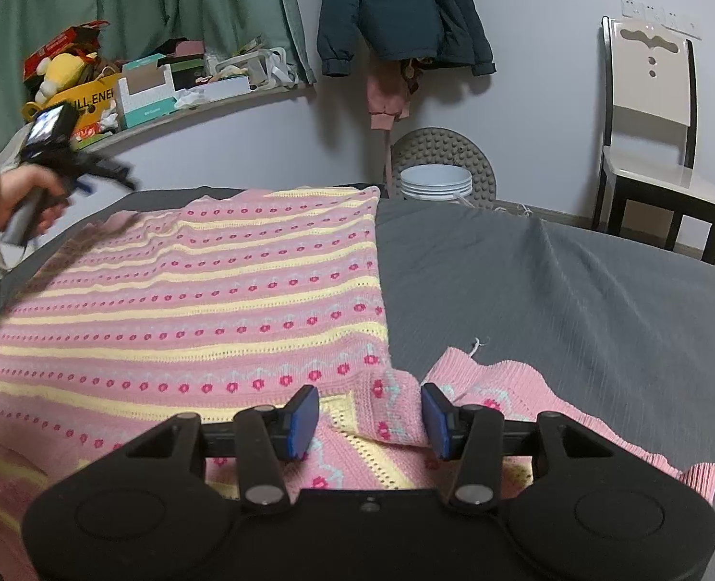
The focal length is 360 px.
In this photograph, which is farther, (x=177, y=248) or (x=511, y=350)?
(x=177, y=248)

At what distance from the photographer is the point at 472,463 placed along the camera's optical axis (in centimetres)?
6.3

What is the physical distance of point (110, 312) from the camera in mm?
259

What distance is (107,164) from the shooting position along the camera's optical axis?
0.318m

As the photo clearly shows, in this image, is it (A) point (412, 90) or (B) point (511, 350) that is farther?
(A) point (412, 90)

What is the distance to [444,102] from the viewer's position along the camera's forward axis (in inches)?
49.27

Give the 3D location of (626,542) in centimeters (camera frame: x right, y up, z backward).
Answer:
(4.2, -3.9, -3.3)

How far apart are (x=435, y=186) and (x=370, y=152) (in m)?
0.543

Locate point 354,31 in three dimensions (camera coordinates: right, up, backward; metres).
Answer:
(-0.017, 0.736, -0.822)

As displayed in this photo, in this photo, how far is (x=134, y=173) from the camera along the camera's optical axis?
69.4cm

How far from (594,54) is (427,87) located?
2.237 ft

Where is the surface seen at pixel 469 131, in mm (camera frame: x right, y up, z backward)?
(437, 638, -1274)

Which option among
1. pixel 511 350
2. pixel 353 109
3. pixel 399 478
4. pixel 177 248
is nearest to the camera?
pixel 399 478

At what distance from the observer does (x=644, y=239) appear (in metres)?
1.047

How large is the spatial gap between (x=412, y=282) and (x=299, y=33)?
114.0 centimetres

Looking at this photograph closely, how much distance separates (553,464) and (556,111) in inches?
54.77

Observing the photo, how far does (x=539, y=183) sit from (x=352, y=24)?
907 millimetres

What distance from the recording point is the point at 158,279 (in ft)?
0.958

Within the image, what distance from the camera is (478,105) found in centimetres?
119.6

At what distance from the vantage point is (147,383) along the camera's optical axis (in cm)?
18.8

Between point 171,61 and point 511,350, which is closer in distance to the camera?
point 511,350

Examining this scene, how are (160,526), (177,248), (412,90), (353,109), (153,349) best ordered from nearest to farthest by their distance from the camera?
1. (160,526)
2. (153,349)
3. (177,248)
4. (412,90)
5. (353,109)

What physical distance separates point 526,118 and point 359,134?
693 millimetres
